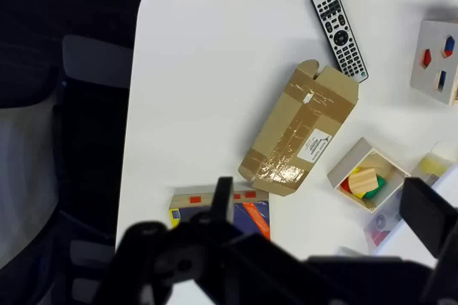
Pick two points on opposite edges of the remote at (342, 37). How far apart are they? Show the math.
Physical size ≈ 4.8 cm
Endpoints: (330, 43), (352, 34)
Size in the image = √((352 − 330)² + (43 − 34)²) = 24 px
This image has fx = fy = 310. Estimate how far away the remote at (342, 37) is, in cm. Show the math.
Distance from the camera = focal length × physical size ÷ size in the image = 310 × 4.8 ÷ 24 = 62.0 cm
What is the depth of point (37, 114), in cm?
91.5
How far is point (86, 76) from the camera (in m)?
0.770
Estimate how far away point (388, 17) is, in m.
0.630
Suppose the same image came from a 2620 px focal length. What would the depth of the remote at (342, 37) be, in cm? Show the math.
Distance from the camera = focal length × physical size ÷ size in the image = 2620 × 4.8 ÷ 24 = 524.0 cm
